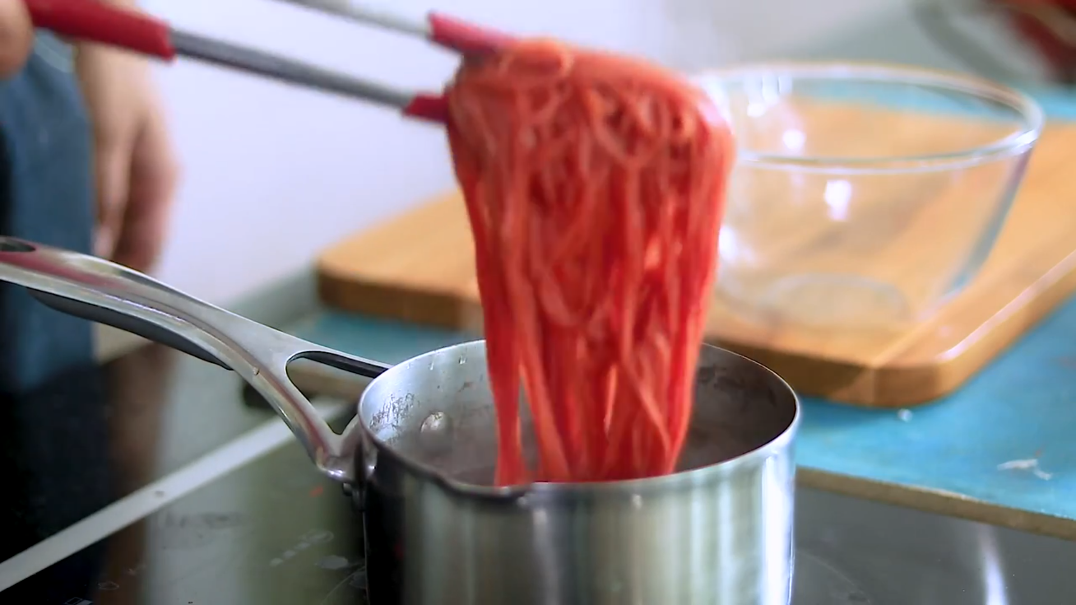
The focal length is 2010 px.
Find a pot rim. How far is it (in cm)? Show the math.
Pixel: (575, 488)
Opposite edges: (355, 455), (788, 449)
Span in the image = sqrt((788 - 355)^2 + (455 - 449)^2) = 433 px
Physical span ≈ 15.8 cm
Depth = focal length * physical span / span in the image = 2010 * 15.8 / 433 = 73.3 cm
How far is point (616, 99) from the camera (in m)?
0.77
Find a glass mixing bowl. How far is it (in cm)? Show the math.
Pixel: (862, 190)
Opposite edges: (723, 234), (1039, 131)
Span in the image = sqrt((1039 - 723)^2 + (234 - 131)^2) = 332 px
Physical span ≈ 18.9 cm
Depth = focal length * physical span / span in the image = 2010 * 18.9 / 332 = 114.4 cm
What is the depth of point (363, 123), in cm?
134.0
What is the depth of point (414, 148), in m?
1.42
